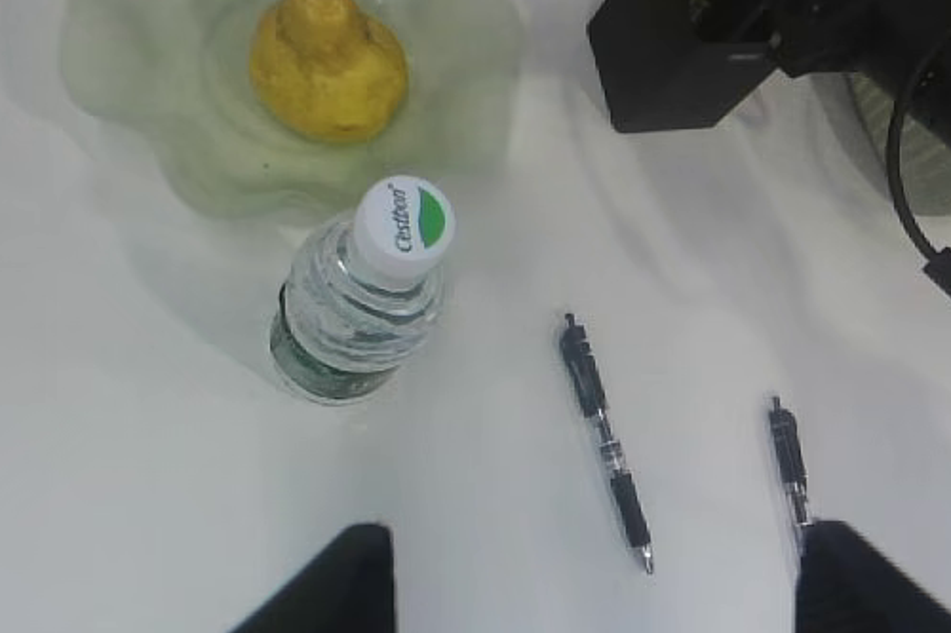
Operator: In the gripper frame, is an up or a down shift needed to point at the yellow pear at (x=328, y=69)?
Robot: It's up.
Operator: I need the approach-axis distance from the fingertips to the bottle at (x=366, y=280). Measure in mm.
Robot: Approx. 209mm.
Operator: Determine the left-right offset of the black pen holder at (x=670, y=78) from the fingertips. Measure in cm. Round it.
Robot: For the black pen holder at (x=670, y=78): 4cm right.
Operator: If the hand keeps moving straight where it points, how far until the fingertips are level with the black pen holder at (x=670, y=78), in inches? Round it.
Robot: Around 17in forward.
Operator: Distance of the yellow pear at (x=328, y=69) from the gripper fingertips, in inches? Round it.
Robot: approx 15in
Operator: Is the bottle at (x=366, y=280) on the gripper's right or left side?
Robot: That's left.
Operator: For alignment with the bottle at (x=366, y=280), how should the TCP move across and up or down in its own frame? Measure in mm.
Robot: Move 79mm left and 23mm down.
